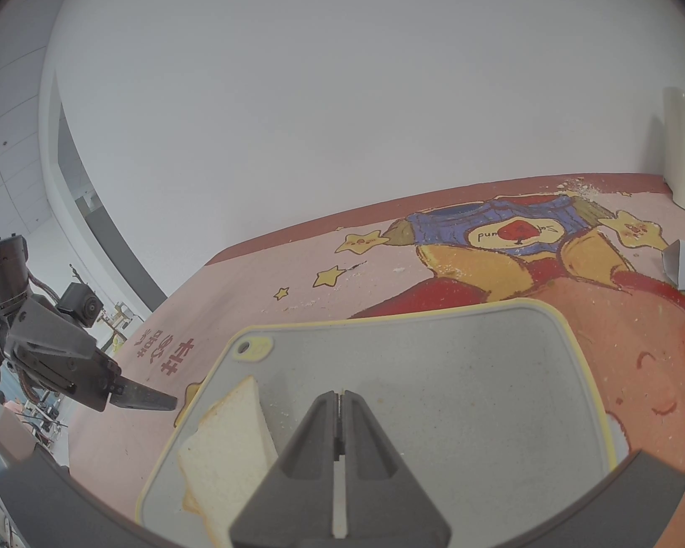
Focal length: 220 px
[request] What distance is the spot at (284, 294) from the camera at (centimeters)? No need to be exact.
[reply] 24 cm.
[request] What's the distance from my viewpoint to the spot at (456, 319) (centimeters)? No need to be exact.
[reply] 12 cm.
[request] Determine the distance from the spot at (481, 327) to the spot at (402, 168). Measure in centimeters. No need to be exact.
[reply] 30 cm.
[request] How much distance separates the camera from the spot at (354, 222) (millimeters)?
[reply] 346 mm.
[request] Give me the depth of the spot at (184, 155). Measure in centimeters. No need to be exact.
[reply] 45 cm.
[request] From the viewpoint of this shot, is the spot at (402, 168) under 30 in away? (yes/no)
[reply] Yes.
